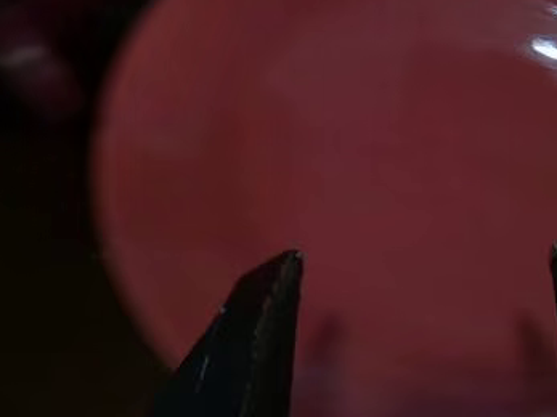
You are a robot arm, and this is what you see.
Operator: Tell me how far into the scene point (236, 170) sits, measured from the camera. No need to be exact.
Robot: Approximately 20 cm.
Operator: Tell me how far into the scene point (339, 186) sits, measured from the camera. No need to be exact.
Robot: Approximately 20 cm.
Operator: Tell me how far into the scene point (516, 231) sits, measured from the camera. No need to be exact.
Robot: Approximately 18 cm.
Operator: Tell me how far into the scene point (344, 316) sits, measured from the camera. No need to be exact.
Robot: Approximately 18 cm.
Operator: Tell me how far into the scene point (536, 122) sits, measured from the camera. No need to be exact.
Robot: Approximately 21 cm.
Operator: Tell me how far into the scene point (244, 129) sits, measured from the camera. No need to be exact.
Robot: Approximately 21 cm.
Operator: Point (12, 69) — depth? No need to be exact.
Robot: Approximately 20 cm.
